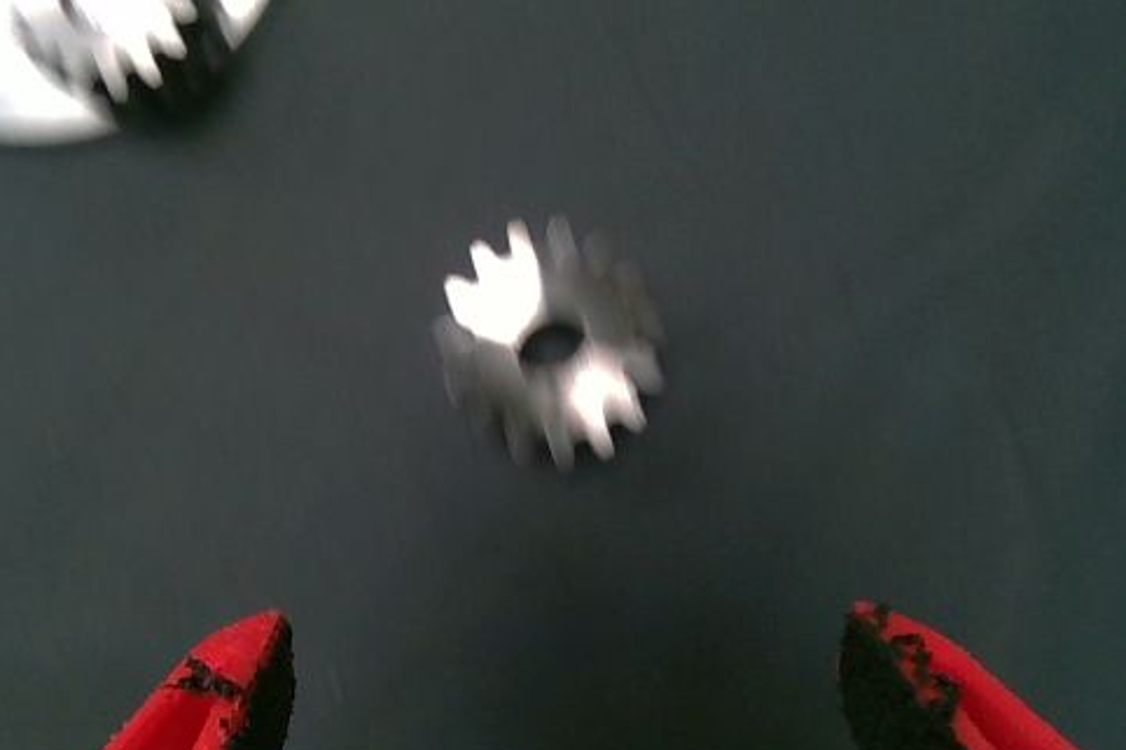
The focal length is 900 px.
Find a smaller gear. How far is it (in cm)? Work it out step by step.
Position in the image: (566, 297)
Edges: (477, 273), (643, 426)
Size in pixels = √((643 − 477)² + (426 − 273)²) = 226 px
True size ≈ 5.5 cm
Distance = focal length × true size ÷ size in pixels = 900 × 5.5 ÷ 226 = 21.9 cm
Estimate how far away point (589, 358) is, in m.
0.216
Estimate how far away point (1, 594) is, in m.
0.231
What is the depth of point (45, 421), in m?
0.228
